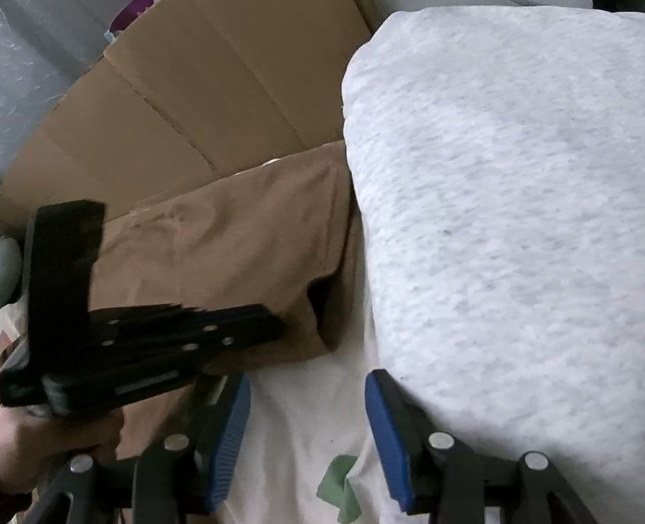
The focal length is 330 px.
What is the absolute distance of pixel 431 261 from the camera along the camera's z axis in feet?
0.387

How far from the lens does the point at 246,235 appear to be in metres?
0.291

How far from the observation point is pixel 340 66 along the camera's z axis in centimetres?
24.9

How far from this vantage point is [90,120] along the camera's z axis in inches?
12.24

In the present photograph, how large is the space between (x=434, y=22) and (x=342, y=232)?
6.73 inches

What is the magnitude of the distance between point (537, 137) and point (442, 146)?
4.6cm

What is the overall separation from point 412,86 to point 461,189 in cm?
7.6

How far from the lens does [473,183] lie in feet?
0.397

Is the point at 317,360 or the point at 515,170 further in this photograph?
the point at 317,360

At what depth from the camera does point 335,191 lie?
0.268 meters

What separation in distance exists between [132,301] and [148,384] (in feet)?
0.775

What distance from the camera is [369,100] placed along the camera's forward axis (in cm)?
16.8

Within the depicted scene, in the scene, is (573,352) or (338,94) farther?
(338,94)

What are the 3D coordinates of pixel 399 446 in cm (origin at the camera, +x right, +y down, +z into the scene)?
(2.1, 4.7, 7.5)

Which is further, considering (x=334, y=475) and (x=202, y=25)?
(x=202, y=25)

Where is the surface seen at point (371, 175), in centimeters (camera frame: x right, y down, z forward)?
(2.3, -4.0, 14.9)

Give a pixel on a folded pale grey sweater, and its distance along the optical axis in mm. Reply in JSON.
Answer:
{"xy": [538, 228], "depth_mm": 103}

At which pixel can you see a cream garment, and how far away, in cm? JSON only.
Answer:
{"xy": [300, 519], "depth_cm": 16.6}

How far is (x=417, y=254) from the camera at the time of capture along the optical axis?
0.400ft
